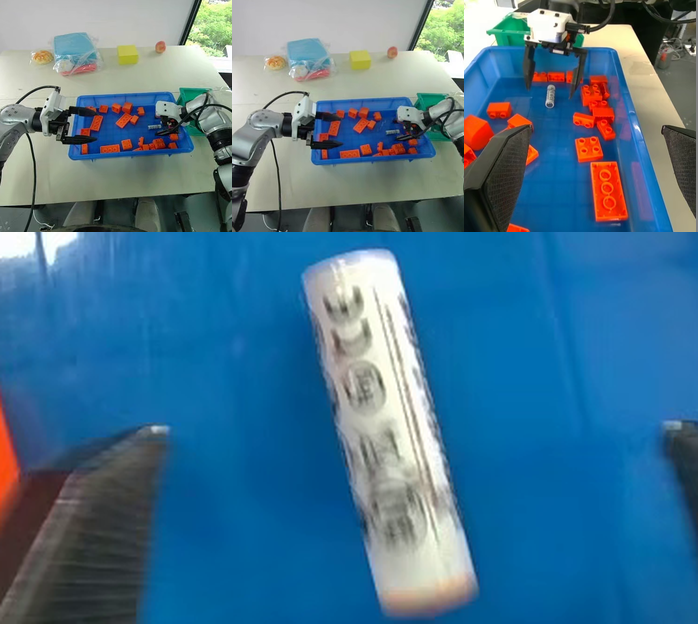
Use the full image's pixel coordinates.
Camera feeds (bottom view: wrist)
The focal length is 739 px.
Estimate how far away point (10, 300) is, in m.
0.126
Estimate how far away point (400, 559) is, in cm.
10.8
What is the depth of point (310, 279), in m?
0.112
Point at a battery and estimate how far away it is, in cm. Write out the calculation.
Pixel: (385, 434)
Edges: (341, 444), (435, 421)
Span in pixels = √((435 − 341)² + (444 − 421)²) = 97 px
Actual span ≈ 1.5 cm
Distance from the camera = focal length × actual span / span in pixels = 739 × 1.5 / 97 = 11.4 cm
